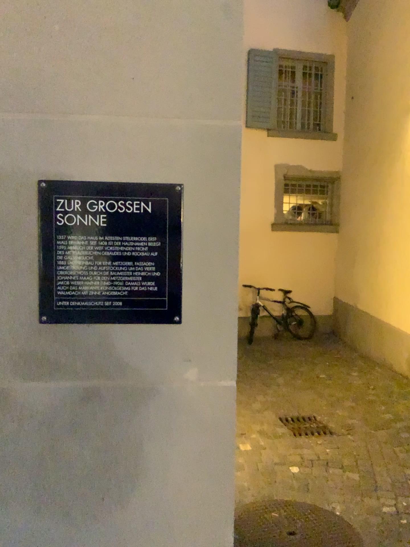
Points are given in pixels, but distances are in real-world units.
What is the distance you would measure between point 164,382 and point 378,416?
3724 mm

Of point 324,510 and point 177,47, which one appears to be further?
point 324,510

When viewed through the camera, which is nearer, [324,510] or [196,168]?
[196,168]

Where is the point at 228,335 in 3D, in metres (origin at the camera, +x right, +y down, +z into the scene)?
(0.05, 0.13, 0.90)

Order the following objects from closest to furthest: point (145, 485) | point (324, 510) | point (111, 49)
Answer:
point (111, 49), point (145, 485), point (324, 510)

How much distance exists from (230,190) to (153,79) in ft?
0.85

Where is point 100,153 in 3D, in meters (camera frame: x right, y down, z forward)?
(-0.20, -0.22, 0.89)

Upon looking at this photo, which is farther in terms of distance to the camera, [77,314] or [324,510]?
[324,510]

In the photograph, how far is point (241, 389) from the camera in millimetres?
4949

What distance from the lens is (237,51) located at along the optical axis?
871 mm

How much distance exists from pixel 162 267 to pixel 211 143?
0.26 metres

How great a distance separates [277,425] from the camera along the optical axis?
12.9 ft

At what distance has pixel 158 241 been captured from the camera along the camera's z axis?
90 centimetres

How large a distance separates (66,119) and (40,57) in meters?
0.13

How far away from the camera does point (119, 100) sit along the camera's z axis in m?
0.88

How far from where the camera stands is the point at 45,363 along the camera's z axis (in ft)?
2.99

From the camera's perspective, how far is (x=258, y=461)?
126 inches

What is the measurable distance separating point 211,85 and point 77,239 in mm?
398

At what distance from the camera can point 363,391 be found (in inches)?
190

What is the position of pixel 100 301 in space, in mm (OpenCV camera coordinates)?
(-205, 67, 902)

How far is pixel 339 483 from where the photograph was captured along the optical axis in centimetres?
292

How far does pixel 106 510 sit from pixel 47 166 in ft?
2.29

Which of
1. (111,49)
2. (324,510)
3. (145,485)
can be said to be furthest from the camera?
(324,510)
